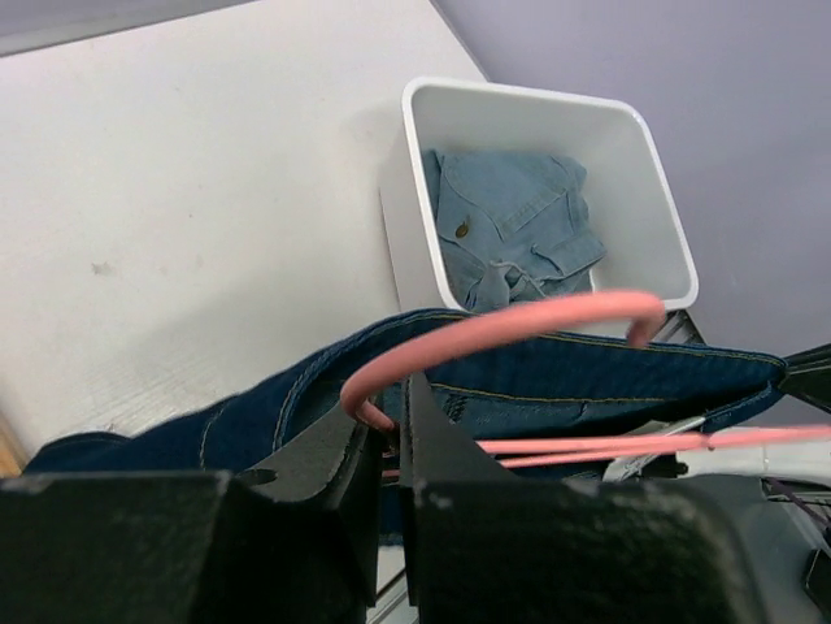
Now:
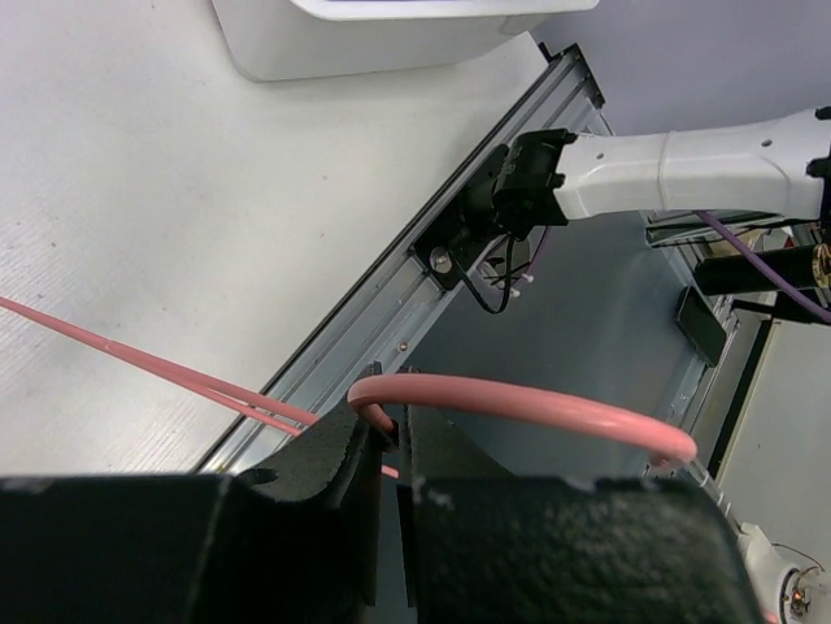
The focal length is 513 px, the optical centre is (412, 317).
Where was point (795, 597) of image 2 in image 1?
out of view
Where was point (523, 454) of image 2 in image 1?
out of view
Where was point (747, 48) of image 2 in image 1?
out of view
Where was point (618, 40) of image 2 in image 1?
[722, 312]
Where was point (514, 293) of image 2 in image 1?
hidden
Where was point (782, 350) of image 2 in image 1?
out of view
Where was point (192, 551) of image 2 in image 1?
on the gripper
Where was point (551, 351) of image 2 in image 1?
hidden
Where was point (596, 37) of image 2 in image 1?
[702, 306]
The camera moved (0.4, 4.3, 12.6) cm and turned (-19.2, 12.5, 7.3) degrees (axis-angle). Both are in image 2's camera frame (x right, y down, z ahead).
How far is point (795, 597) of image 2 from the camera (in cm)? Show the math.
In image 1: out of view, so can't triangulate
Estimated depth ≈ 77.0 cm
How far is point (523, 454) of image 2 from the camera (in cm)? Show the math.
In image 1: out of view, so can't triangulate
Estimated depth ≈ 62.8 cm
